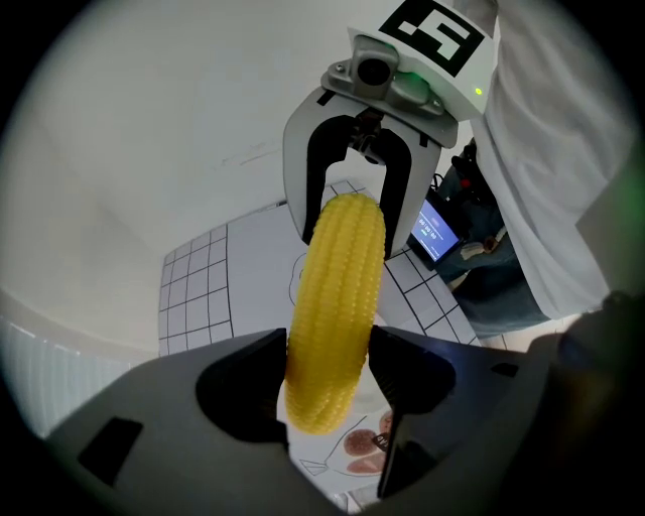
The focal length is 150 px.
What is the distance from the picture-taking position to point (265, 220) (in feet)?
1.138

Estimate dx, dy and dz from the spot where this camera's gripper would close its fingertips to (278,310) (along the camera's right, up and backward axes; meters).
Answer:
(-0.082, -0.038, -0.130)

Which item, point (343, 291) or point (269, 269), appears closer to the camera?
point (343, 291)

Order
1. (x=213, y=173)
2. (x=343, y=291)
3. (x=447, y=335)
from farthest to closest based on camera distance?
(x=213, y=173) → (x=447, y=335) → (x=343, y=291)

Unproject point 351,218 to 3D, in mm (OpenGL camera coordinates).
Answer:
(16, 22, -86)

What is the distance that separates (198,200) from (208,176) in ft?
0.209

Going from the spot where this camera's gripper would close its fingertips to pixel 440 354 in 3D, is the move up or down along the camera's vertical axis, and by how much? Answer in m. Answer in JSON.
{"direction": "up", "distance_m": 0.019}

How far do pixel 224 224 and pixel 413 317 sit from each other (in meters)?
0.469

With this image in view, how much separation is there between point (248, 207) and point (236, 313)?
25.7 cm

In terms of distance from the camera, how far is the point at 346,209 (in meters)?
0.089

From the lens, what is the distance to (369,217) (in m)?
0.087

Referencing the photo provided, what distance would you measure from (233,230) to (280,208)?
5.16 inches

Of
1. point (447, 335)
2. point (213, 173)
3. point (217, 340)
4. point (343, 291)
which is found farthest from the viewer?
point (213, 173)

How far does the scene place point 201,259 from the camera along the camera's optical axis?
0.308 metres

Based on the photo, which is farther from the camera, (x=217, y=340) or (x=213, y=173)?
(x=213, y=173)

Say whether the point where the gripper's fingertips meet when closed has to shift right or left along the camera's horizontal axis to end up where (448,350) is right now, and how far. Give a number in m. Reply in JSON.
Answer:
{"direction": "right", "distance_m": 0.039}

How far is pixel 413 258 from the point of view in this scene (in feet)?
0.866

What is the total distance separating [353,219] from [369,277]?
0.114ft

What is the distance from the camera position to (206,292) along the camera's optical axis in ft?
0.869

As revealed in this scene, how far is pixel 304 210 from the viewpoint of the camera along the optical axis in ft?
0.317

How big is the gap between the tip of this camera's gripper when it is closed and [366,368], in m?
0.139

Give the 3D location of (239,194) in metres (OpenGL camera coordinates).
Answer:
(-0.196, 0.147, -0.317)

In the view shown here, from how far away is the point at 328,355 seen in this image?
0.065m

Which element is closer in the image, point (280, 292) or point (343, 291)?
point (343, 291)

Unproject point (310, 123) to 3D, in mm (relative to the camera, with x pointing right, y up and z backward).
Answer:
(-8, 84, -78)

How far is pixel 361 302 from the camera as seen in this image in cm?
7.3
